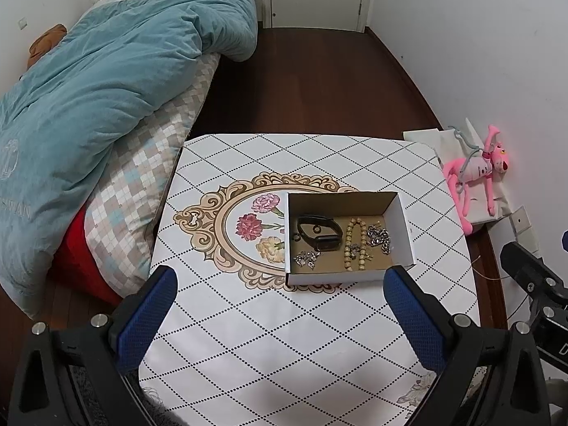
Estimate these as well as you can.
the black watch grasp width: 6.9 cm.
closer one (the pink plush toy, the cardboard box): The cardboard box.
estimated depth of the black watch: 36.0 cm.
